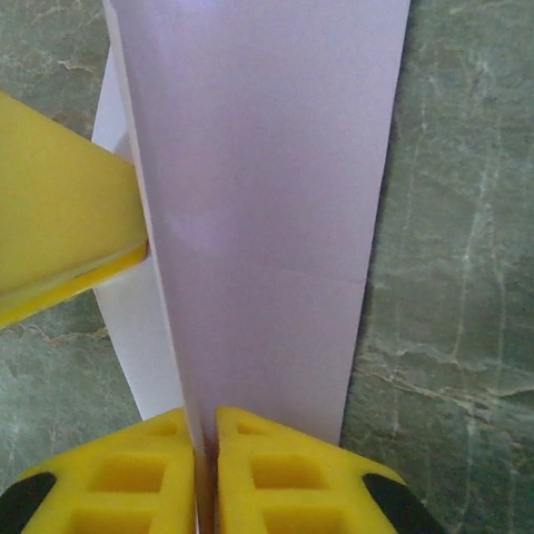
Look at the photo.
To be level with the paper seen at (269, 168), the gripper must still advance 1.1 inches.
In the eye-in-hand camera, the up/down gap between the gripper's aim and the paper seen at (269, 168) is 1.9 inches up.
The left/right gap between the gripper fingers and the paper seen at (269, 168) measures 0.5 inches right.
